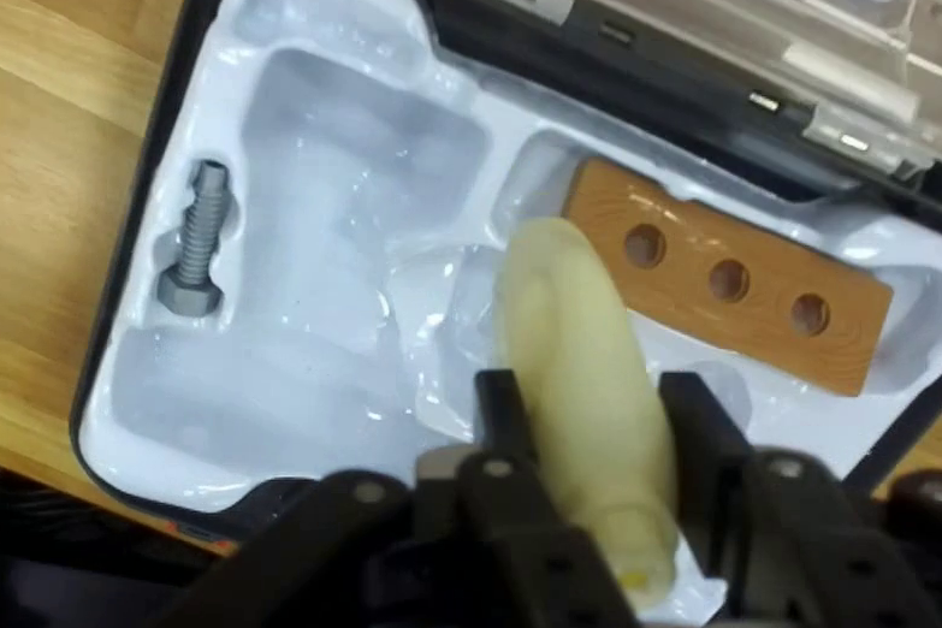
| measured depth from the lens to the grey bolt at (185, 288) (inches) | 10.9 |
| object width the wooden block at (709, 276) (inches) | 1.5 |
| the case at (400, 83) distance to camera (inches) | 10.1 |
